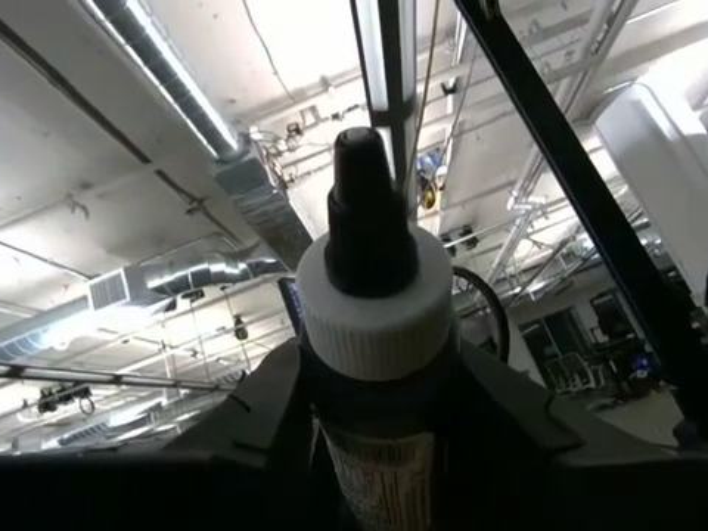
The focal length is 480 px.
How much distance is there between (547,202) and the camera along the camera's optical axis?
4866 millimetres

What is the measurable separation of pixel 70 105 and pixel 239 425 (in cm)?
285.3

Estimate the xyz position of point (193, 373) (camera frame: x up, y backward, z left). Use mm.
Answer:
(-1202, -5210, 1783)

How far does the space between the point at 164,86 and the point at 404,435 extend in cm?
228.5

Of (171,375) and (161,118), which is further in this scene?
(171,375)

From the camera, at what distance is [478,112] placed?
143.61 inches

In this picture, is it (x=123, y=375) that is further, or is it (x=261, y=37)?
(x=123, y=375)

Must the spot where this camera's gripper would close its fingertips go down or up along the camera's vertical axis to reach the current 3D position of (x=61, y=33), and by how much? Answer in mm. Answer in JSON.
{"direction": "up", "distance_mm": 1049}

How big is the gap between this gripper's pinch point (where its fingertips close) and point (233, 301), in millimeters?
4907

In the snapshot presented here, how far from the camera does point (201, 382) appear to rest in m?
5.254

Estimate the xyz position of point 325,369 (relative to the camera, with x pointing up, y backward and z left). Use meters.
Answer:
(-0.019, -0.086, 0.005)

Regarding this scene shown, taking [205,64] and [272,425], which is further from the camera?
[205,64]

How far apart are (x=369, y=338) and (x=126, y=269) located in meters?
4.109

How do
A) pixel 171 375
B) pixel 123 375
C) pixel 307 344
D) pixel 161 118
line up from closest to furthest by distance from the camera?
1. pixel 307 344
2. pixel 161 118
3. pixel 123 375
4. pixel 171 375

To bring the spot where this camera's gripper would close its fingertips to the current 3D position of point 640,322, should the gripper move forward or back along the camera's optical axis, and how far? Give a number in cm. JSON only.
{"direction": "forward", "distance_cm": 43.1}

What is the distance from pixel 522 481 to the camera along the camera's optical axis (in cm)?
6.8

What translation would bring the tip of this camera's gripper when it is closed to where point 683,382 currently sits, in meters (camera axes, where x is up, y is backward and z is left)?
(-0.103, -0.400, -0.340)

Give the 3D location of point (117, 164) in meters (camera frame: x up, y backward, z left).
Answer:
(0.616, -2.842, 1.446)

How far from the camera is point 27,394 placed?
4.491 metres

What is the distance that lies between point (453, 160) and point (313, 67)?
172.0cm

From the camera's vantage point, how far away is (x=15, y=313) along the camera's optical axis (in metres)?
3.705

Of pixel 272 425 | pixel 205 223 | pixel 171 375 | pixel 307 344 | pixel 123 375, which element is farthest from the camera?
pixel 171 375

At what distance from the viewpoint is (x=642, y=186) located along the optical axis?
355.8 cm

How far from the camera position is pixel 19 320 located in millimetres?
3683

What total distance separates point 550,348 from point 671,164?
6.963 ft

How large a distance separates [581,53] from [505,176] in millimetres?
1465

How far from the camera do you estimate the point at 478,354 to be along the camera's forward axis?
0.094 meters
